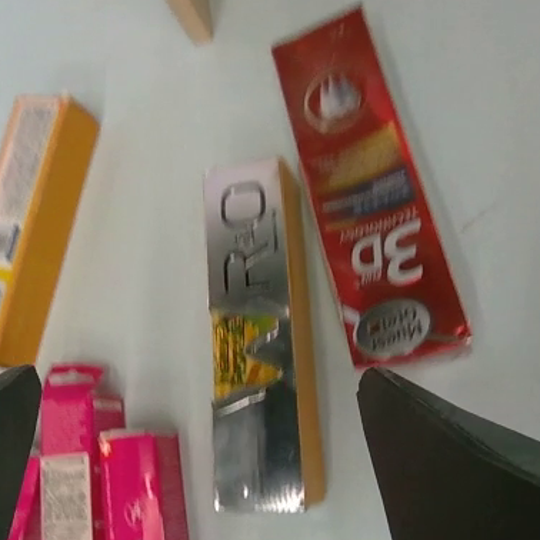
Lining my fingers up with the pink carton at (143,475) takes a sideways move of 3.1 centimetres left.
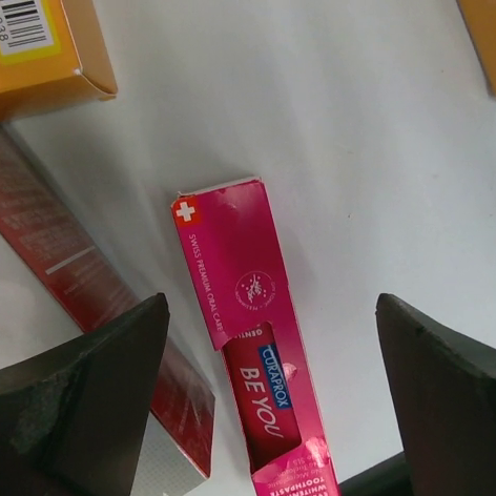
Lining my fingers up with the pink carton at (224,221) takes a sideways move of 1.7 centimetres left.
